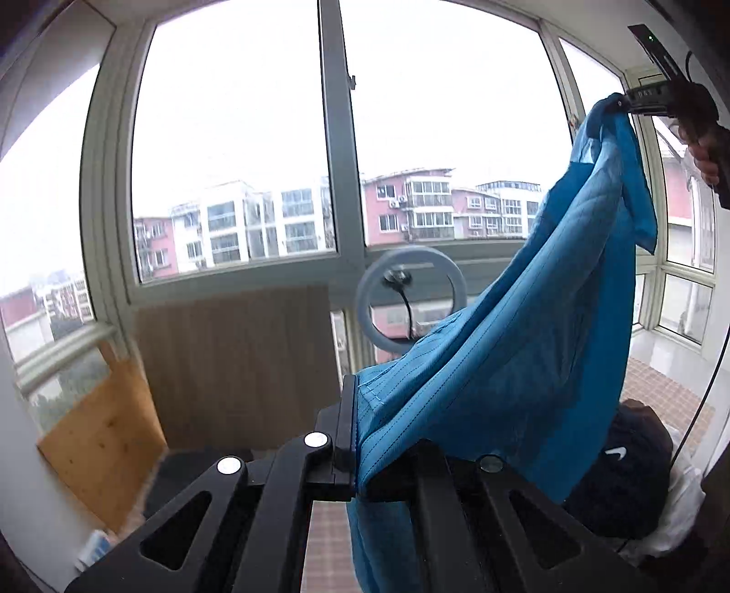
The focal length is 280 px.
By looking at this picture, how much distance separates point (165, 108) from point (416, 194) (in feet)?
2.61

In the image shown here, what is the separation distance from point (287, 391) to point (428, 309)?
400 millimetres

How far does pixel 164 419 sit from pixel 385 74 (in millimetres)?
1176

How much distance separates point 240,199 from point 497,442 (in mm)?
723

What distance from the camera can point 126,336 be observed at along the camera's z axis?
0.60 meters

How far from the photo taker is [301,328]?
0.65 m

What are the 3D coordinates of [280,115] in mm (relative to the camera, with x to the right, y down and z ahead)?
(-206, -489, 581)

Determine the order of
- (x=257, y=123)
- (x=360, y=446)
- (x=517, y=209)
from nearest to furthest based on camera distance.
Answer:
(x=360, y=446), (x=257, y=123), (x=517, y=209)

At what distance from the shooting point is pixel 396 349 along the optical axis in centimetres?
61.9

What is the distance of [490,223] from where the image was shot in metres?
0.76

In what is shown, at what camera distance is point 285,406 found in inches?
25.98

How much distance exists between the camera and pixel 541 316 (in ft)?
0.22

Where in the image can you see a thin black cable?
(710, 383)

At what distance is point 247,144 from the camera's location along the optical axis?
0.59 meters

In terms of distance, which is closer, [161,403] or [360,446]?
[360,446]

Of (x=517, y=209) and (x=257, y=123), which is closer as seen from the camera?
(x=257, y=123)

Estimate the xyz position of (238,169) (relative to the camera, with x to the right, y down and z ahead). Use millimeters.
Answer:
(-311, -347, 607)

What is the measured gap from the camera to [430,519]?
47mm
